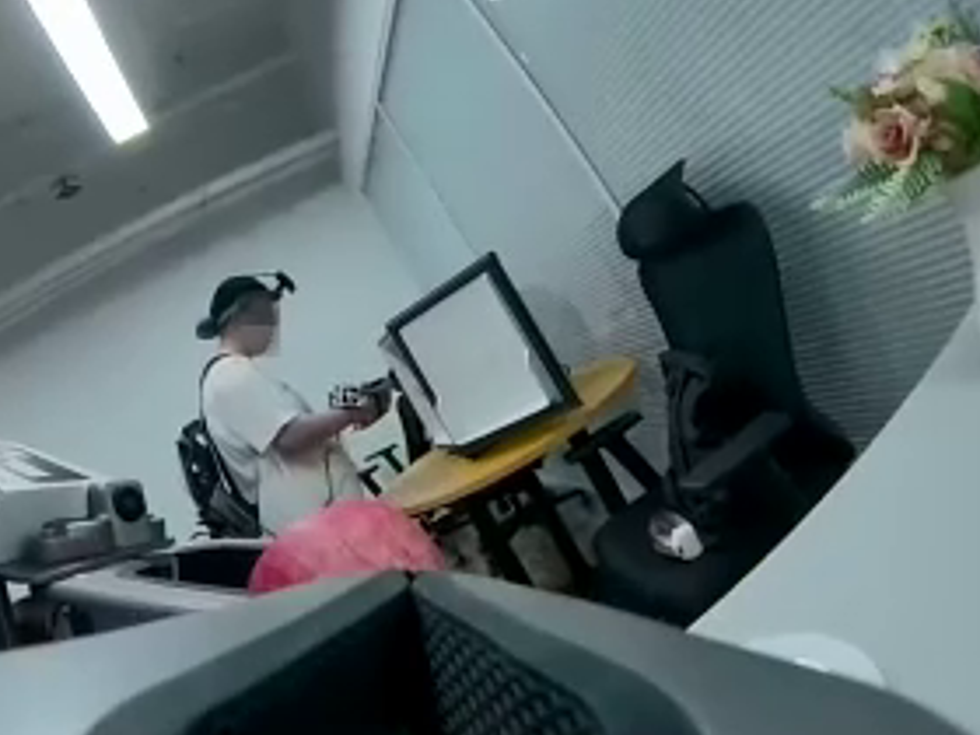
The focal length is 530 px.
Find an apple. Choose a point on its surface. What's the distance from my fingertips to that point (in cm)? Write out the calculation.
Where the fingertips would meet: at (393, 570), depth: about 10.7 cm
Apple: at (344, 544), depth: about 16.1 cm
Ahead = object depth - fingertip depth = 16.1 - 10.7 = 5.4 cm
Right of the fingertips: about -1.9 cm
Down from the fingertips: about 1.8 cm
Total distance = sqrt(ahead^2 + right^2 + down^2) = sqrt(5.4^2 + (-1.9)^2 + 1.8^2) = 6.0 cm
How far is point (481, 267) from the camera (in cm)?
141.3
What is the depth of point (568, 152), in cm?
161.7
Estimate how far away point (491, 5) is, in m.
1.57
